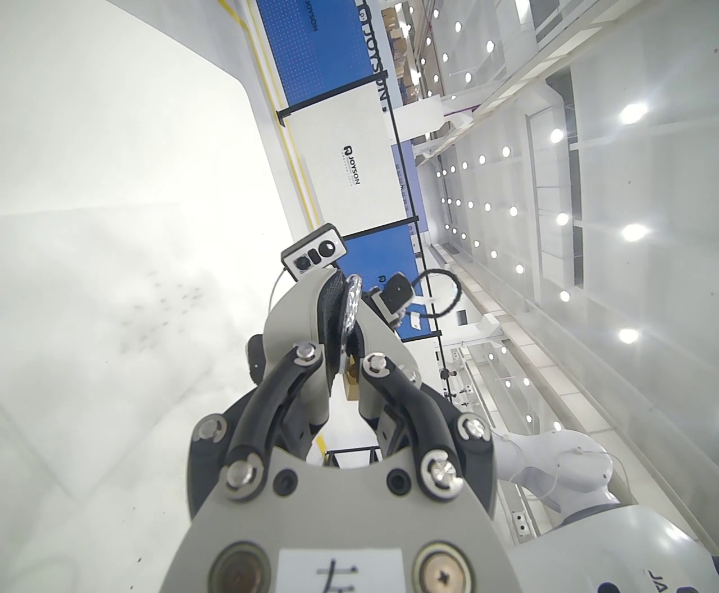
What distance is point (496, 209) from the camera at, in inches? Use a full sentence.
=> From where the picture was taken, point (496, 209) is about 365.4 in away.
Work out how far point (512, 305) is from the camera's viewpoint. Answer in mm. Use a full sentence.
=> The camera sees point (512, 305) at a depth of 9252 mm.
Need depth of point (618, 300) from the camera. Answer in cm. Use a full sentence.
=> Point (618, 300) appears at a camera distance of 618.9 cm.
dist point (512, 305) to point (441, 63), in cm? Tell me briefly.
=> Straight-line distance, point (512, 305) to point (441, 63): 927.5 cm.
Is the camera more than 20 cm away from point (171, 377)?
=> yes
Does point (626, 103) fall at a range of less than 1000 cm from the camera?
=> yes
